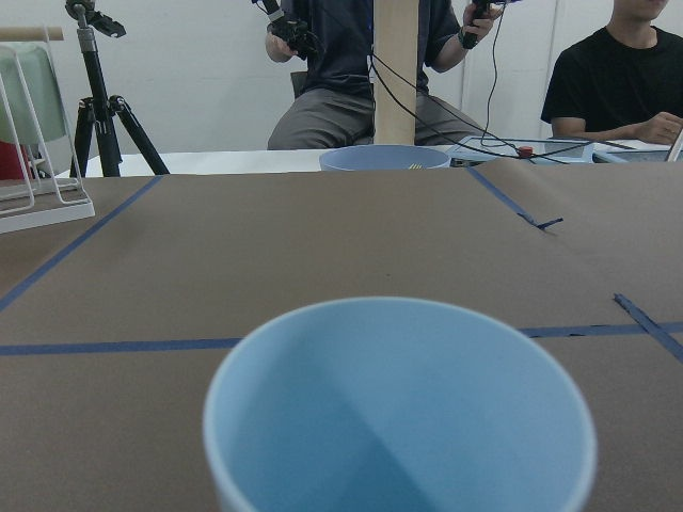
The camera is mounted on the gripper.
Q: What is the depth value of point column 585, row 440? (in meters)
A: 0.118 meters
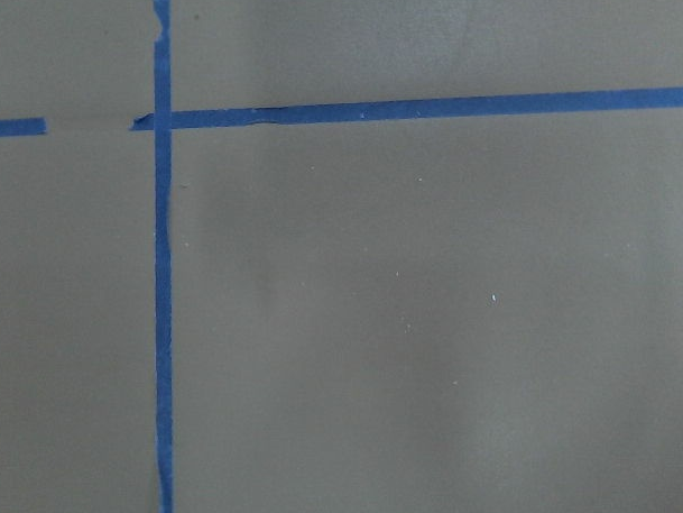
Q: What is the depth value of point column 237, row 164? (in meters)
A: 0.291 meters
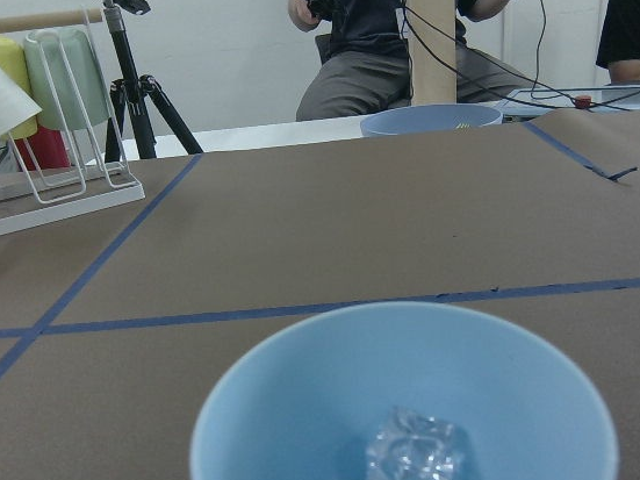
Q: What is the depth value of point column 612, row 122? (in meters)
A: 0.601 meters
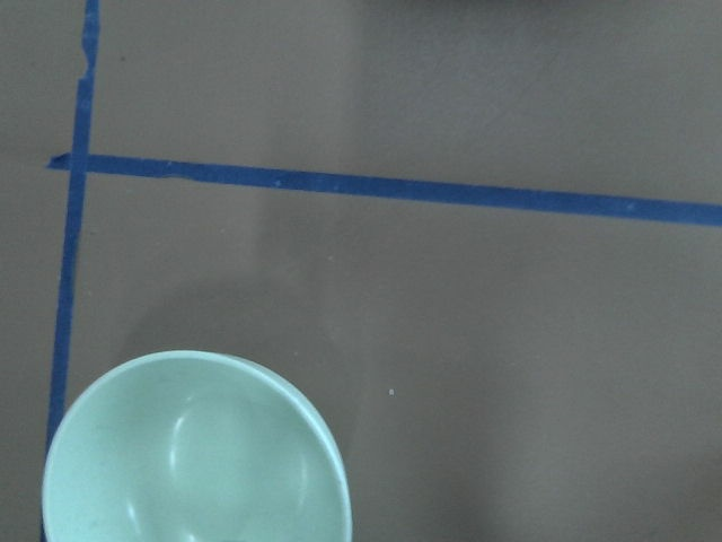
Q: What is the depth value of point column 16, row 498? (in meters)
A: 0.294 meters
